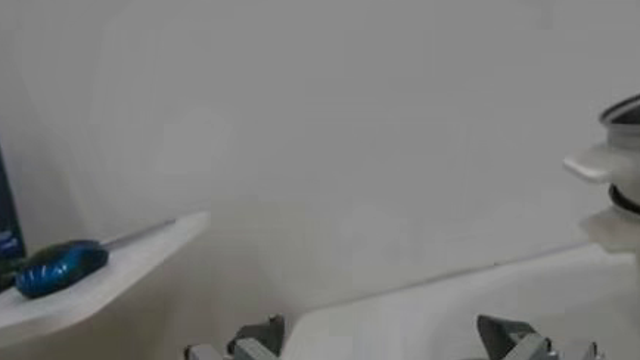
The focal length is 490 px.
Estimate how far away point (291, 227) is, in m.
0.755
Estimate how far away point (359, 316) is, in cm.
70.3
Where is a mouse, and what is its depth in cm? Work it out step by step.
Location: (68, 260)
Endpoints: (17, 287), (101, 245)
Size in the image = √((101 − 17)² + (287 − 245)²) = 94 px
True size ≈ 8.4 cm
Depth = focal length × true size ÷ size in the image = 490 × 8.4 ÷ 94 = 43.8 cm
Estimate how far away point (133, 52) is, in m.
0.710
